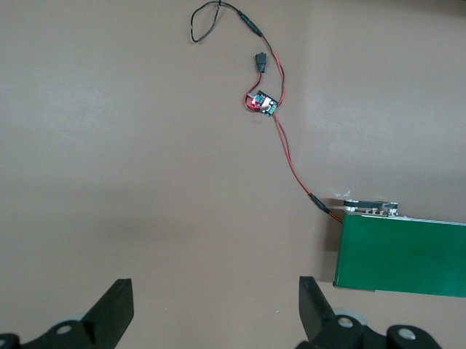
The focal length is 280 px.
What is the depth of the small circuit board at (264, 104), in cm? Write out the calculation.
Real size ≈ 5.1 cm
Endpoints: (253, 97), (274, 110)
Size in pixels = √((274 - 253)² + (110 - 97)²) = 25 px
Distance = focal length × real size / size in pixels = 280 × 5.1 / 25 = 57.1 cm
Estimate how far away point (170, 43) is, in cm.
57.7
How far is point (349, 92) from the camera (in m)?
0.59
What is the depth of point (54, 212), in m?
0.61
